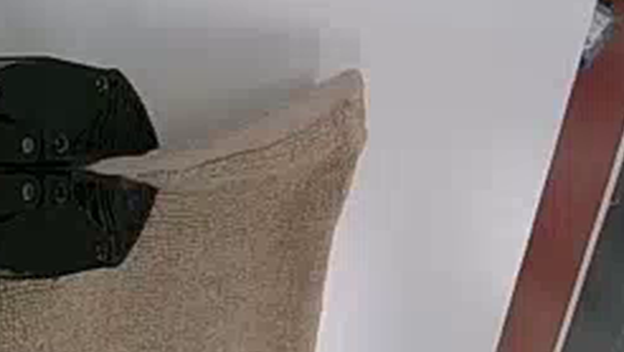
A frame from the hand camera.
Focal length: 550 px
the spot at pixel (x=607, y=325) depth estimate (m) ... 3.63
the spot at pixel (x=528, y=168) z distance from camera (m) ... 0.39
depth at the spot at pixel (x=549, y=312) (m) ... 2.83
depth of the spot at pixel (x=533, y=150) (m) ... 0.39
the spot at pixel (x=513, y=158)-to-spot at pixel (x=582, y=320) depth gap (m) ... 2.85
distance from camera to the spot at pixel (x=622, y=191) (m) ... 2.96
